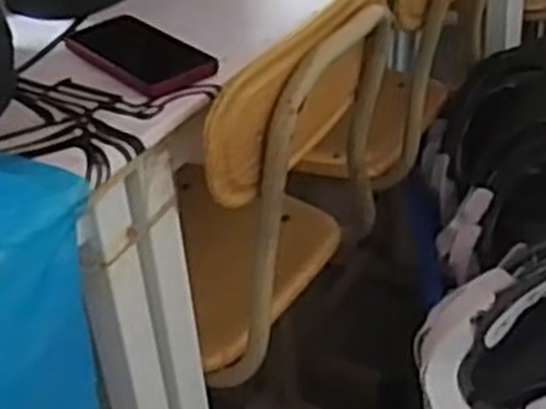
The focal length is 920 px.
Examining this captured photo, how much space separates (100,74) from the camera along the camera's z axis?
835 millimetres

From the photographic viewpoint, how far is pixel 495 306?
90.1cm

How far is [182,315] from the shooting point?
87.1 cm

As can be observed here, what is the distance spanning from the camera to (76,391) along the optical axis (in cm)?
76.0

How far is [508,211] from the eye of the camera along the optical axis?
112.7 centimetres

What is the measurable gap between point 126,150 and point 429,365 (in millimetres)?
377

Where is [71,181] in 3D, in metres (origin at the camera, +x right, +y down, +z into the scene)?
(-0.153, -0.017, 0.696)

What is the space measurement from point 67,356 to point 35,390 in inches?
1.46

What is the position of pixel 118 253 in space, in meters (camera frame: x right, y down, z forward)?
(-0.129, 0.041, 0.769)

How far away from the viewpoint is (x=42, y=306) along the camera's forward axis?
673mm

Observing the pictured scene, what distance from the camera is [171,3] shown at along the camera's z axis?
0.992m

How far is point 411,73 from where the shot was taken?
1.165 meters

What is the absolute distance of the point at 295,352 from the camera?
1.405m

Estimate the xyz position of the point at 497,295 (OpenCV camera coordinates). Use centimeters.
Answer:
(21.6, 8.7, 89.8)
